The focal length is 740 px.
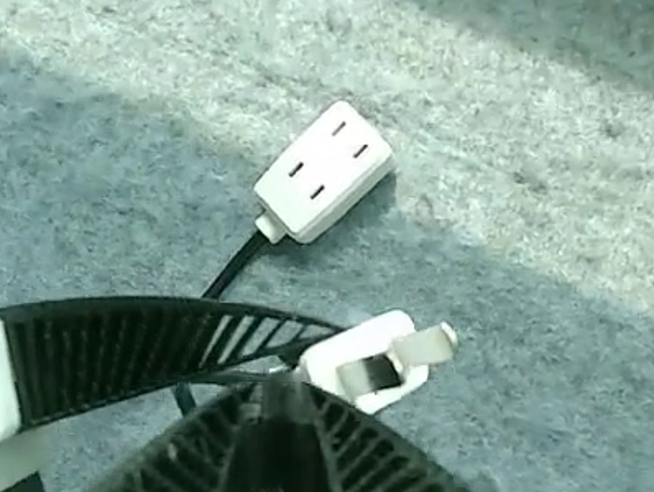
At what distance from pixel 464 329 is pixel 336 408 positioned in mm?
172

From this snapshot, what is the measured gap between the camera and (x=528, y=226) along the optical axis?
28.5cm

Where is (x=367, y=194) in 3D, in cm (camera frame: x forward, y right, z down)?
(29.1, 1.6, -2.0)

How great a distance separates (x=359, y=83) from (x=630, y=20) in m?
0.11

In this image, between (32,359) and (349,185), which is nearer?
(32,359)

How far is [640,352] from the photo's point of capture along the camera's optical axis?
27.2 centimetres

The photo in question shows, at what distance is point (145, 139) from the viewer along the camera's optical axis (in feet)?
0.98

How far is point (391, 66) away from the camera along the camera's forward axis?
0.986 feet

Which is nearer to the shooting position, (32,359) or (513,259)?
(32,359)

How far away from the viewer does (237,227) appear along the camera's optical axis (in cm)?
29.1

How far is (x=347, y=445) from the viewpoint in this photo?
10.7 centimetres

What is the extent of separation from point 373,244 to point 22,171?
0.469ft

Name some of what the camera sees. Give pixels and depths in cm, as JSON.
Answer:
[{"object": "outlet socket", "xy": [324, 170], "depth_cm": 27.3}]

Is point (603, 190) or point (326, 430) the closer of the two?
point (326, 430)

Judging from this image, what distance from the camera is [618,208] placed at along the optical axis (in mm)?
283

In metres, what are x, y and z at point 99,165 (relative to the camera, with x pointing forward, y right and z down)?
(0.298, -0.091, -0.032)

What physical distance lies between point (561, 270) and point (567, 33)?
0.10 meters

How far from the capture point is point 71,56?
0.31 m
